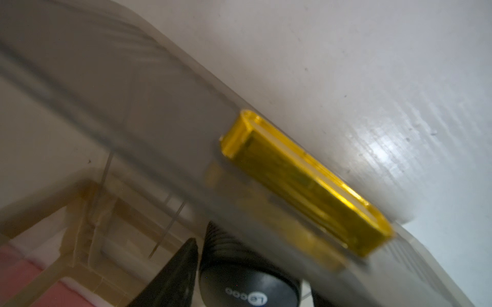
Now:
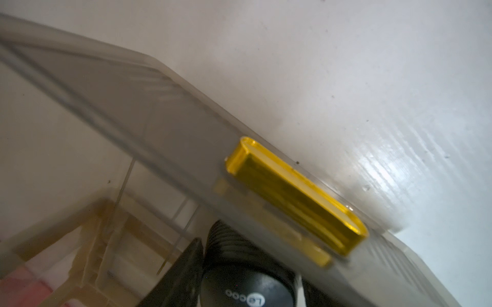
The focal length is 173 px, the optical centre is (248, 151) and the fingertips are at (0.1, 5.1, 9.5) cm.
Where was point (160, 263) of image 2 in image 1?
[152, 246]
